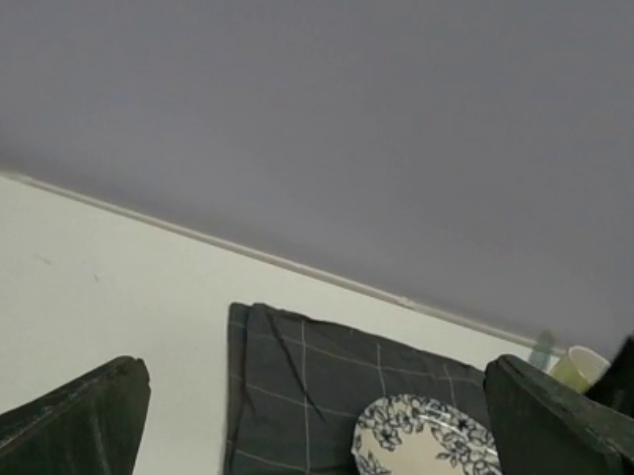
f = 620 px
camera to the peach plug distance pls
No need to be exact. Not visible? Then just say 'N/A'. N/A
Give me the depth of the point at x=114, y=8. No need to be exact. 0.69 m
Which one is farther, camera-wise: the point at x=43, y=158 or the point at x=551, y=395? the point at x=43, y=158
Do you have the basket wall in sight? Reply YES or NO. NO
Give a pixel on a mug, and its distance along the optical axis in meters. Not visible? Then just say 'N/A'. x=582, y=368, 0.72 m
